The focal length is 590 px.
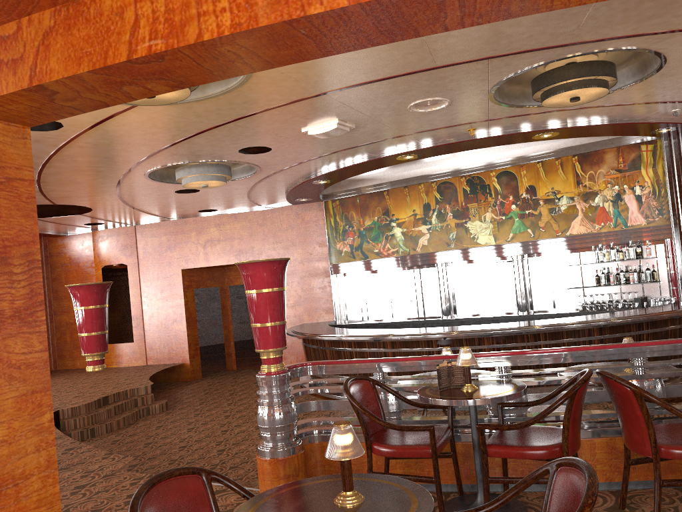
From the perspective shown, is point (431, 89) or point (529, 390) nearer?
point (431, 89)

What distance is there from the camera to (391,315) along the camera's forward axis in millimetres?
11833

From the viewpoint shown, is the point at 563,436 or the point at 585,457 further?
the point at 585,457

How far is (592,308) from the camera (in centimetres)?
947

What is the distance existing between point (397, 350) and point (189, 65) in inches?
275

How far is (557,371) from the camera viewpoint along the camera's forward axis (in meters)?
3.73

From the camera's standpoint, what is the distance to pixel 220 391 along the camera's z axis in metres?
11.2

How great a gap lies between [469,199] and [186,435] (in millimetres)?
6278

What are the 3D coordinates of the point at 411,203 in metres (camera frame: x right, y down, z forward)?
(1.35, -1.16, 11.34)

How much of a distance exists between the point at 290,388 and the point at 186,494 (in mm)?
1920

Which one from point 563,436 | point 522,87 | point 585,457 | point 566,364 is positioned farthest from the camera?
point 566,364

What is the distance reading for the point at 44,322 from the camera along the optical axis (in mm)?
1995

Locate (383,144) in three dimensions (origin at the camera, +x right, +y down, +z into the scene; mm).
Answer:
(566, -1601, 7897)

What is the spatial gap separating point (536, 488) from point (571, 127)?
5.43 m

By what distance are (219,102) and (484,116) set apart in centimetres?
318

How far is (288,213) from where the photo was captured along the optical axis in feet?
41.1

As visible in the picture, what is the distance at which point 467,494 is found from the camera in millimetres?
3745

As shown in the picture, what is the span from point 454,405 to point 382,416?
0.73 metres

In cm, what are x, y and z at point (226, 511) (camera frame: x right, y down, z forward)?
(-75, 162, 387)

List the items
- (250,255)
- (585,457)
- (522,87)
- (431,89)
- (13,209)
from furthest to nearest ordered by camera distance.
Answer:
1. (250,255)
2. (522,87)
3. (431,89)
4. (585,457)
5. (13,209)

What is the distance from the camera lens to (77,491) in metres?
4.62

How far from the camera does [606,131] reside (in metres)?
8.16
